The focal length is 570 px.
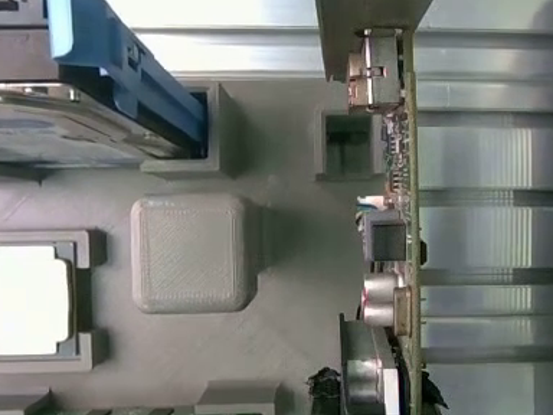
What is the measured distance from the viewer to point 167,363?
0.920ft

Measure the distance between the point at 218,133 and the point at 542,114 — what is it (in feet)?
0.53

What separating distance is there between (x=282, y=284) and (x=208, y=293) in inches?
5.56

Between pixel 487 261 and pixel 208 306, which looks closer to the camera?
pixel 208 306

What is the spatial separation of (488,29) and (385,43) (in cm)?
18.7

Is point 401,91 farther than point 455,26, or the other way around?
point 455,26

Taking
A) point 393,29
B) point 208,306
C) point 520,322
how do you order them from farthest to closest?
point 520,322 > point 208,306 > point 393,29

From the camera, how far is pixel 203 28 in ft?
0.95

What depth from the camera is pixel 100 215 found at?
11.16 inches

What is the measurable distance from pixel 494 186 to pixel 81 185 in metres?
0.20

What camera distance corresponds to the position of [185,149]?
226 mm

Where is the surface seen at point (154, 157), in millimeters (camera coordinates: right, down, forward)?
(-49, -20, 240)

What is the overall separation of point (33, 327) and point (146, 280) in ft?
0.52

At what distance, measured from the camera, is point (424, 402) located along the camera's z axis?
122 mm

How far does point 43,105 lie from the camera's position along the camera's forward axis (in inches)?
5.72

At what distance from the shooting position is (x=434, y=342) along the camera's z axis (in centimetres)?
27.6

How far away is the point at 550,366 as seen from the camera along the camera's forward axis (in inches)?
10.61

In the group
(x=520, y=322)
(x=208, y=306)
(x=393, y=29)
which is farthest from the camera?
(x=520, y=322)

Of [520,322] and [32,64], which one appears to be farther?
[520,322]

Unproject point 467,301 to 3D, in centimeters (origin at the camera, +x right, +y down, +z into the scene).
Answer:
(9.6, 4.8, 27.5)

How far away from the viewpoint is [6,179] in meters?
0.28

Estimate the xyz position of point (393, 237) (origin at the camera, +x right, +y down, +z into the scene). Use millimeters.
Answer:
(26, 7, 125)

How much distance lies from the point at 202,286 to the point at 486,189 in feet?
0.61
